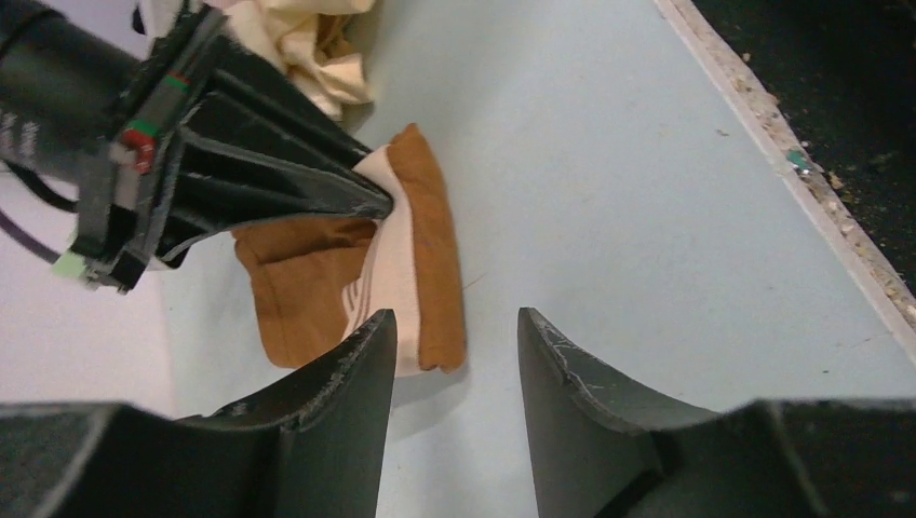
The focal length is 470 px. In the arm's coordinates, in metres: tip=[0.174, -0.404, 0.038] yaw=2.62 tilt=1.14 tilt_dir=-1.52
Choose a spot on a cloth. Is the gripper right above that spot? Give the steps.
Cloth: at (335, 269)
Going straight down, the gripper lands at: (508, 313)
Offset right in the picture ≈ -0.099 m
Offset up in the picture ≈ 0.015 m
Picture right, in the arm's axes = (cos(yaw), sin(yaw)) = (cos(2.62), sin(2.62)) = (-0.867, 0.498)
Picture up, in the arm's axes = (-sin(yaw), cos(yaw)) = (-0.498, -0.867)
Move = offset right * picture right + offset up * picture up = -0.099 * (-0.867, 0.498) + 0.015 * (-0.498, -0.867) = (0.078, -0.062) m
Goal = tip + move = (0.174, -0.404) + (0.078, -0.062) = (0.252, -0.466) m
Distance to move = sqrt(0.078^2 + (-0.062)^2) = 0.100 m
Lined up (within 0.02 m)? 0.100 >= 0.02, so no
